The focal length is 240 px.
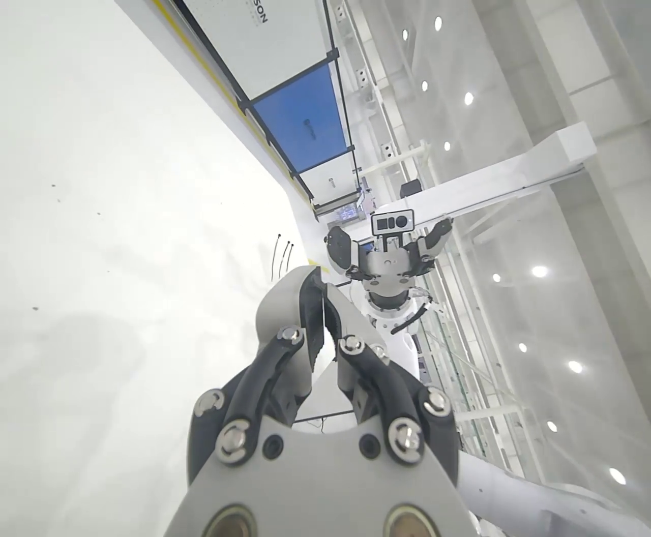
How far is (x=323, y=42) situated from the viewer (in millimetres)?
1688

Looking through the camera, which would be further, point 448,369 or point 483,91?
point 448,369

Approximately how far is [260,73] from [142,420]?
243.0 cm

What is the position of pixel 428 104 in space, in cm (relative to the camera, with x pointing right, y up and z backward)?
(198.2, 330.1, -416.9)

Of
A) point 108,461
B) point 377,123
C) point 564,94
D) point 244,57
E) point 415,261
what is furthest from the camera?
point 377,123

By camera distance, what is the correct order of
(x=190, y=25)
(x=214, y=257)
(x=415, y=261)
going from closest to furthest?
(x=415, y=261), (x=214, y=257), (x=190, y=25)

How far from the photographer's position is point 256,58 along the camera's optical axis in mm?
1682

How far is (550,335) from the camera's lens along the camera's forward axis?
3.119 m

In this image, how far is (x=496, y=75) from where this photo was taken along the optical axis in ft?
8.915

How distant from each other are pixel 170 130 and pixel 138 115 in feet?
0.168

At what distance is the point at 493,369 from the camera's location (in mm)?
4469

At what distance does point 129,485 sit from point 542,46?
12.798 feet

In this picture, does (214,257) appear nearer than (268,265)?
Yes

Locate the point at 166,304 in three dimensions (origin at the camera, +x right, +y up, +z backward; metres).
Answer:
(-0.153, -0.020, -0.227)

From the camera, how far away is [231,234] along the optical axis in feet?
1.250

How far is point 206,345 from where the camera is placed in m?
0.260

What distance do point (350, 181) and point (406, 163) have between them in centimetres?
207.9

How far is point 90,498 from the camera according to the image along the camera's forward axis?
12.9 centimetres

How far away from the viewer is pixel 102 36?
23.4 centimetres

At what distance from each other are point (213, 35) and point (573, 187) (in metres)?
3.537

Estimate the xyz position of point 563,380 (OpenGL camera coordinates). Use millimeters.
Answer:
(3339, -1315, -3047)

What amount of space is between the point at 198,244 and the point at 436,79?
526.7 centimetres

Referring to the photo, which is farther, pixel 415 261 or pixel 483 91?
pixel 483 91
